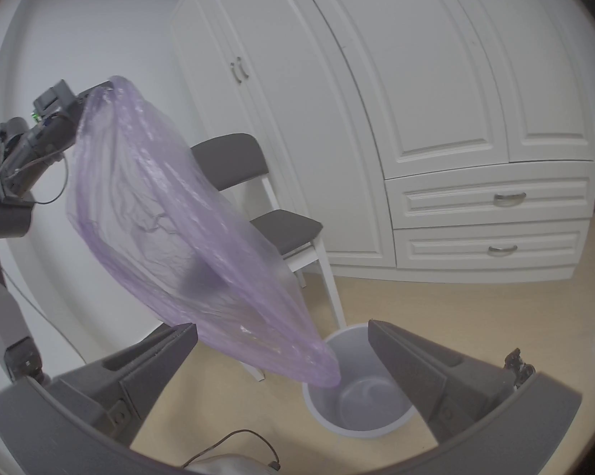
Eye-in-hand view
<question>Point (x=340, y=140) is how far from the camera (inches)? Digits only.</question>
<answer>22.8</answer>
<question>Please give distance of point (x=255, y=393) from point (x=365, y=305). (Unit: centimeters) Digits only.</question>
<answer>51.6</answer>
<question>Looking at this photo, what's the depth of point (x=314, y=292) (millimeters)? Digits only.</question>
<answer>883</answer>
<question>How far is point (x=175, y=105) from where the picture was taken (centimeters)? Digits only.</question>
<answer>88.4</answer>
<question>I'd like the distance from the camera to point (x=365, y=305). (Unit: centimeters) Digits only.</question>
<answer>70.8</answer>
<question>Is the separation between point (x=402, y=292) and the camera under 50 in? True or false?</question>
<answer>True</answer>
